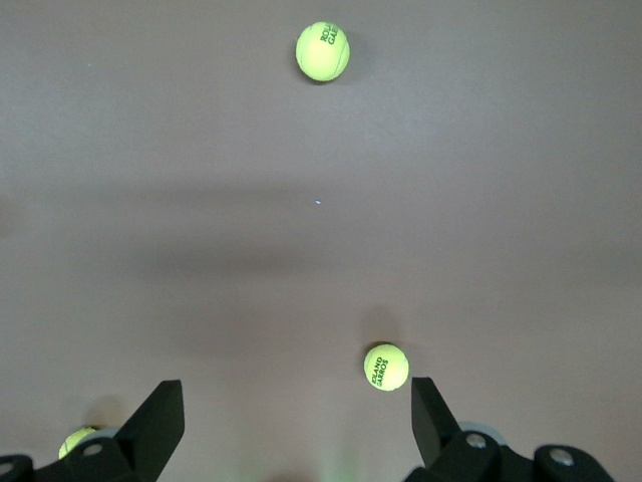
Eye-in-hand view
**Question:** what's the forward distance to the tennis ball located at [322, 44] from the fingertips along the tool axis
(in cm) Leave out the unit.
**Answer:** 33.5

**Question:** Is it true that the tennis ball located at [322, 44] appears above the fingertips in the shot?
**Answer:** yes

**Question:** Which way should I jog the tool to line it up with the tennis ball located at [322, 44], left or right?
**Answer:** right

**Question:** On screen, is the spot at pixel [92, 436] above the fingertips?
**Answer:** no

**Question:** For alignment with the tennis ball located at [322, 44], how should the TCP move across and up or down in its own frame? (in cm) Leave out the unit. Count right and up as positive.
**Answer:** 1.3, 26.2

